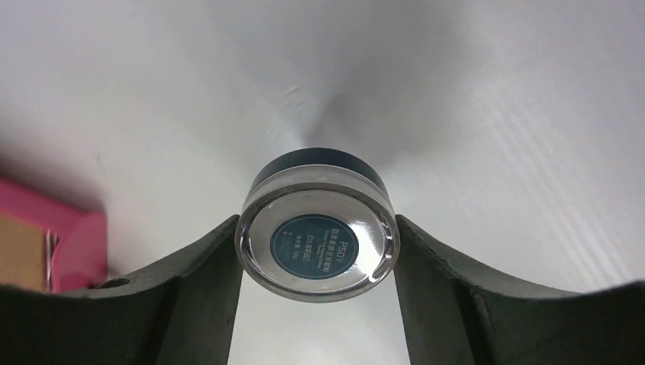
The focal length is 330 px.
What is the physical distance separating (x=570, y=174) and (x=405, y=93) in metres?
0.089

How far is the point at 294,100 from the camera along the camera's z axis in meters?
0.175

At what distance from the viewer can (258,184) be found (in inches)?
4.90

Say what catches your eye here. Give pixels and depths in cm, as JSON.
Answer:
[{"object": "small round compact", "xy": [316, 244], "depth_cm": 12.3}]

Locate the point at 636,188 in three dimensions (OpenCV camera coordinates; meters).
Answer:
(0.148, 0.002, 0.153)

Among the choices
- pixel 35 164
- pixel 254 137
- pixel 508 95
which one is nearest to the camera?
pixel 508 95

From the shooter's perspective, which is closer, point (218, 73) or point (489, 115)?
point (489, 115)

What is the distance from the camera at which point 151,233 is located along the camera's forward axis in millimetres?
254

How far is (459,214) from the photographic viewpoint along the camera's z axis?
18.2cm

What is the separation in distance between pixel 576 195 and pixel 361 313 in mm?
152

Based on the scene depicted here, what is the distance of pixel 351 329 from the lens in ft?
0.815

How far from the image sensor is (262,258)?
0.127 meters

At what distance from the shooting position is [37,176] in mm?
257

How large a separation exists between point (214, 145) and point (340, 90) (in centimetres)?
8.6

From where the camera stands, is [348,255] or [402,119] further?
[402,119]

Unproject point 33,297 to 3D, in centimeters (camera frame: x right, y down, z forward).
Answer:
(-3.6, 1.4, 4.1)

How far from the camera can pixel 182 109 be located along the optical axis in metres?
0.195

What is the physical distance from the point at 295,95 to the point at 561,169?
13.7cm
